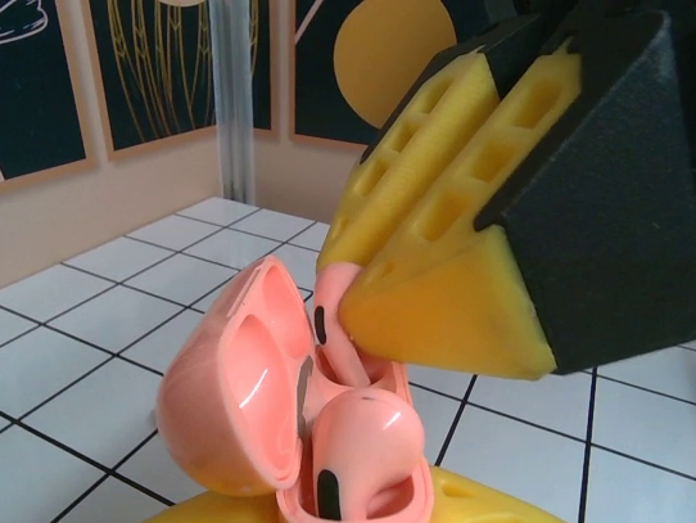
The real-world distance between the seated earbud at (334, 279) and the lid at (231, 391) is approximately 5.7cm.
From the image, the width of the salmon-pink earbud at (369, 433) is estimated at 1.5cm.
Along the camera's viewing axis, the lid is 5.9cm out.
